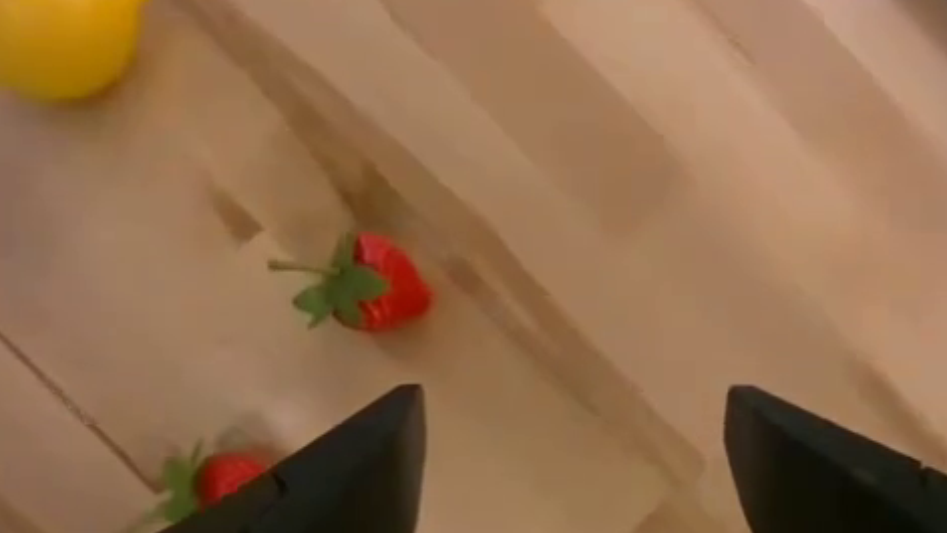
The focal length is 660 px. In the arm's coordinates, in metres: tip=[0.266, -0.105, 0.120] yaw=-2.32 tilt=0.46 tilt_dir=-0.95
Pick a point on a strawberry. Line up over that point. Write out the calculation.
Strawberry: at (370, 292)
Where the gripper would land: (526, 386)
Offset right in the picture ≈ -0.055 m
Offset up in the picture ≈ 0.033 m
Picture right, in the arm's axes = (cos(yaw), sin(yaw)) = (cos(-2.32), sin(-2.32)) = (-0.681, -0.732)
Picture up, in the arm's axes = (-sin(yaw), cos(yaw)) = (0.732, -0.681)
Move = offset right · picture right + offset up · picture up = -0.055 · (-0.681, -0.732) + 0.033 · (0.732, -0.681) = (0.062, 0.018) m
New position = tip + move = (0.266, -0.105) + (0.062, 0.018) = (0.328, -0.087) m
Distance to move = √(0.062² + 0.018²) = 0.065 m
Lined up to begin with (within 0.02 m)? 0.065 ≥ 0.02, so no
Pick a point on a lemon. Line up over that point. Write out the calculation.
Lemon: at (45, 1)
Where the gripper would land: (526, 386)
Offset right in the picture ≈ -0.149 m
Offset up in the picture ≈ 0.116 m
Picture right, in the arm's axes = (cos(yaw), sin(yaw)) = (cos(-2.32), sin(-2.32)) = (-0.681, -0.732)
Picture up, in the arm's axes = (-sin(yaw), cos(yaw)) = (0.732, -0.681)
Move = offset right · picture right + offset up · picture up = -0.149 · (-0.681, -0.732) + 0.116 · (0.732, -0.681) = (0.186, 0.030) m
New position = tip + move = (0.266, -0.105) + (0.186, 0.030) = (0.452, -0.075) m
Distance to move = √(0.186² + 0.030²) = 0.188 m
Lined up to begin with (within 0.02 m)? 0.188 ≥ 0.02, so no
